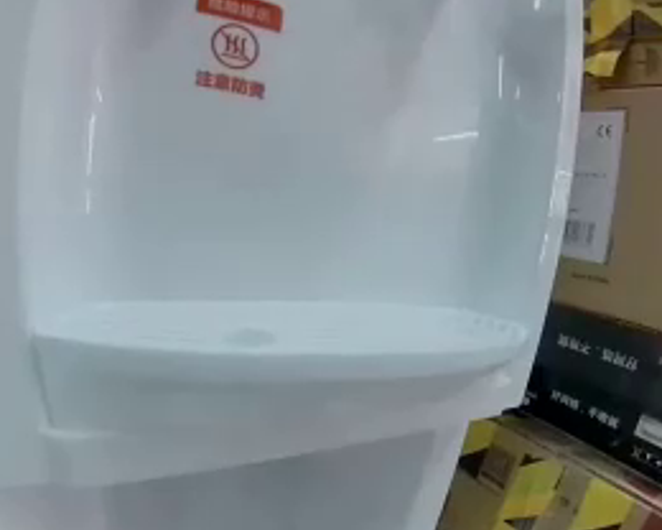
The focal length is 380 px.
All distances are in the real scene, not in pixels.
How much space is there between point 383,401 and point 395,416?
1.5cm

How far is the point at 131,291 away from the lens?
13.2 cm

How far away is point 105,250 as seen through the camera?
12.6cm

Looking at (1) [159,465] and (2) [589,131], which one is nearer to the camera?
(1) [159,465]

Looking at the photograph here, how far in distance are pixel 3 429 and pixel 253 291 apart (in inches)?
4.14

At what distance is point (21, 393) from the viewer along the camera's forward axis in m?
0.09

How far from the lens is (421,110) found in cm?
19.7

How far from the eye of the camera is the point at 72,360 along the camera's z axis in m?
0.09

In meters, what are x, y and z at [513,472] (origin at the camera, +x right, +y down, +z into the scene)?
(0.221, 0.232, 0.386)

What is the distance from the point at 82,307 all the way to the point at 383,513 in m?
0.25

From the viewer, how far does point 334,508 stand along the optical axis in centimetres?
22.4

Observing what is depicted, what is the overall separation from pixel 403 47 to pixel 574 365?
40.3 centimetres

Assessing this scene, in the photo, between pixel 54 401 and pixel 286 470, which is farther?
pixel 286 470

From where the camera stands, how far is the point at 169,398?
108mm

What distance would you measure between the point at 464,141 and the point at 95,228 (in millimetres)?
188

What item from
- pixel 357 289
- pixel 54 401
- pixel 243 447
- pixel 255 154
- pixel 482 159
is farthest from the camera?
pixel 482 159

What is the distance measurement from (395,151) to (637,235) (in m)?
0.28

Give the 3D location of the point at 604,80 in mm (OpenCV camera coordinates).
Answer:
(268, -197, 346)

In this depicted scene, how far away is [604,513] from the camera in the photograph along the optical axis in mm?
293

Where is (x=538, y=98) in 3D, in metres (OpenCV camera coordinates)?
(0.121, -0.103, 0.218)

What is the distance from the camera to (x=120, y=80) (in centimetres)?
12.5

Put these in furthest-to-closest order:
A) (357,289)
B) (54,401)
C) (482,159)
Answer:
1. (482,159)
2. (357,289)
3. (54,401)
